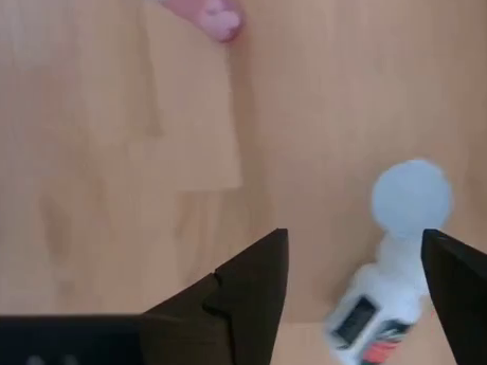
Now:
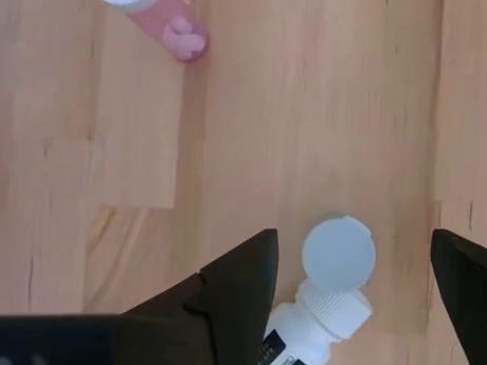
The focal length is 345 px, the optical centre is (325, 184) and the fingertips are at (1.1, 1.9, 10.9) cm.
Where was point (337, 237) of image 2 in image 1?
[406, 181]
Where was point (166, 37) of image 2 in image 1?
[203, 20]
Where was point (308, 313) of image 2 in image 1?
[395, 270]
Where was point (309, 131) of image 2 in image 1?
[360, 84]
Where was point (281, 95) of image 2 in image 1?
[324, 54]
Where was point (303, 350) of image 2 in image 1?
[395, 309]
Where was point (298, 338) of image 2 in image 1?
[388, 297]
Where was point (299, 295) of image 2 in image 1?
[380, 254]
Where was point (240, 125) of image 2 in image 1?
[289, 92]
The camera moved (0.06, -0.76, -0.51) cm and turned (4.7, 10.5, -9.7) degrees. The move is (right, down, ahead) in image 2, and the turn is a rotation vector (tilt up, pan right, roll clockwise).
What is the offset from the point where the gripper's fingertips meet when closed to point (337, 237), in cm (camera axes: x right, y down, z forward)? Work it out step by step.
Same point in image 1: (406, 181)
Lens distortion: small
Corrected for the turn = (406, 181) rotated by (-4.7, -10.5, 9.7) degrees = (339, 217)
Disparity in y = 217 - 237 = -20 px
Pixels from centre = 217 - 184 = 33 px
Depth = (focal length · move down - pixels from centre · move ahead) / disparity = (345 · (-0.76) - 33 · (-0.51)) / (-20) = (-262.2 - (-16.83)) / (-20) = -245.37 / (-20) = 12.3 cm
Right of the camera = (x - centre x) · depth / focal length = (337 - 325) · 12.3 / 345 = 0.4 cm
Down from the camera = (y - centre y) · depth / focal length = (237 - 184) · 12.3 / 345 = 1.9 cm
From the fingertips = (right, down, depth) - fingertips = (0.4, 1.9, 12.3) - (1.1, 1.9, 10.9) = (-0.7, 0.0, 1.4) cm
Between the fingers? maybe
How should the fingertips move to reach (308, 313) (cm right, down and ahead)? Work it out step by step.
Same point in image 1: (395, 270)
Lens distortion: small, but the parallax is too slight for a reliable depth
Estimated depth ≈ 15.1 cm
Right of the camera = (x - centre x) · depth / focal length = (308 - 325) · 15.1 / 345 = -0.7 cm
Down from the camera = (y - centre y) · depth / focal length = (313 - 184) · 15.1 / 345 = 5.6 cm
From the fingertips = (right, down, depth) - fingertips = (-0.7, 5.6, 15.1) - (1.1, 1.9, 10.9) = (-1.8, 3.7, 4.2) cm
Between the fingers? no
